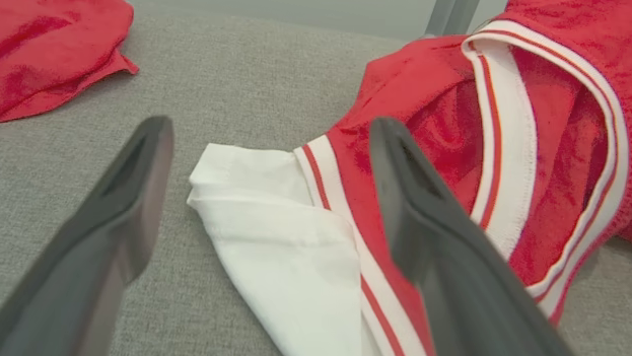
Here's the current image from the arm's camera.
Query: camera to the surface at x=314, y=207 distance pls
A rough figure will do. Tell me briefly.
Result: Maybe 9 inches.
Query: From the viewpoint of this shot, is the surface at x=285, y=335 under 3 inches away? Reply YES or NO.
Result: NO
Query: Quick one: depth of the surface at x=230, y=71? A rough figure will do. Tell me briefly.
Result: 13 inches.
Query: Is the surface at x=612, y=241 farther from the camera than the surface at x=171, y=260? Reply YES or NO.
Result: YES
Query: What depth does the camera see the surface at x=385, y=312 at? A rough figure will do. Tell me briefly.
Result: 8 inches.
